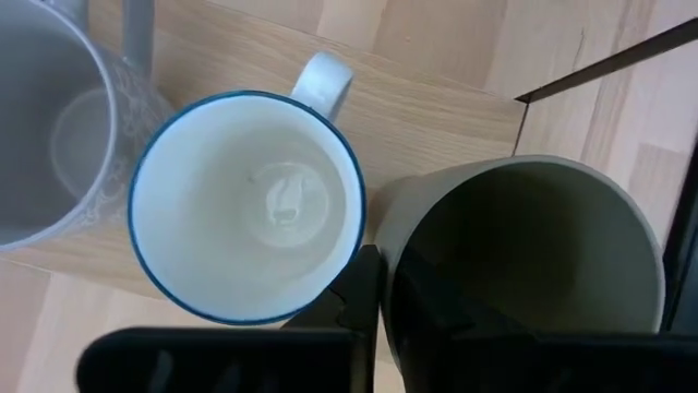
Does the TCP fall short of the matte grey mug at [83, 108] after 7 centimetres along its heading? Yes
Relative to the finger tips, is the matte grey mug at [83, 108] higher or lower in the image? In the image, the matte grey mug at [83, 108] appears higher than the finger tips.
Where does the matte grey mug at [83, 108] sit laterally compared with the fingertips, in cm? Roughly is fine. Just about 18 centimetres left.
